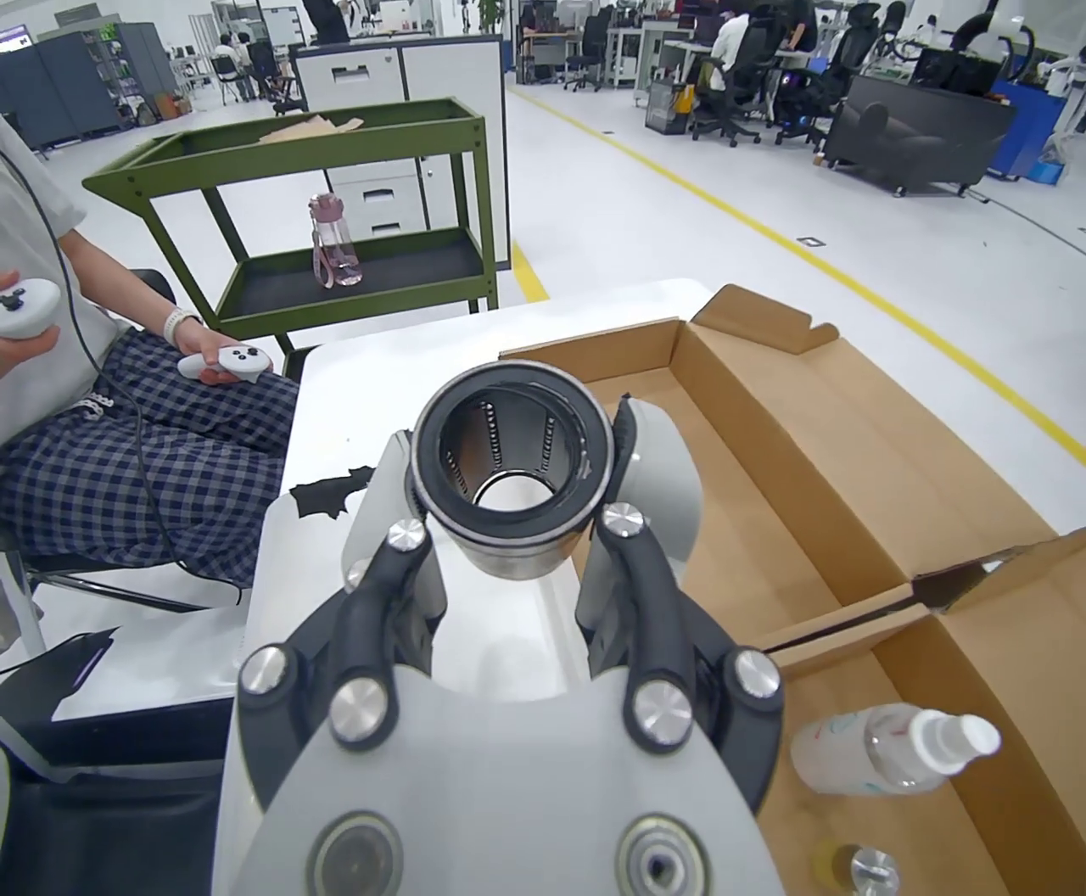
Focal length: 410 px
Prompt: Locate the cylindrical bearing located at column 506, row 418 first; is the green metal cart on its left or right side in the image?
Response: left

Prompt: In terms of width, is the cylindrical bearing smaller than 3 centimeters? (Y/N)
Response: N

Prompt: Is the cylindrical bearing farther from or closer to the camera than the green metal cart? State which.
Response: closer

